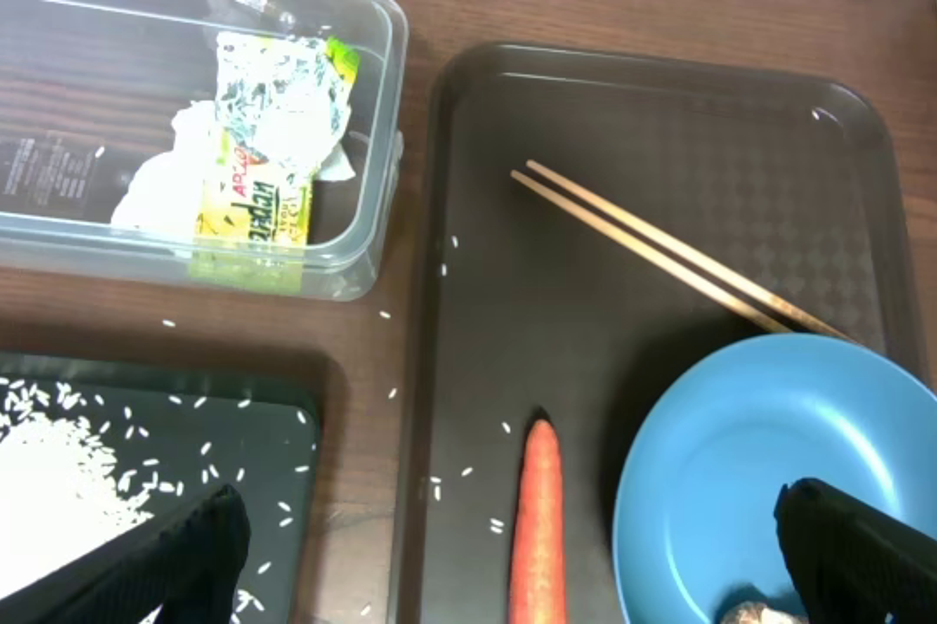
- Would lining up on the plate at (793, 408) mean heading right?
= yes
- How much does the wrist need to advance for the fingertips to be even with the plate at (793, 408) in centimeters? Digits only.
= 18.8
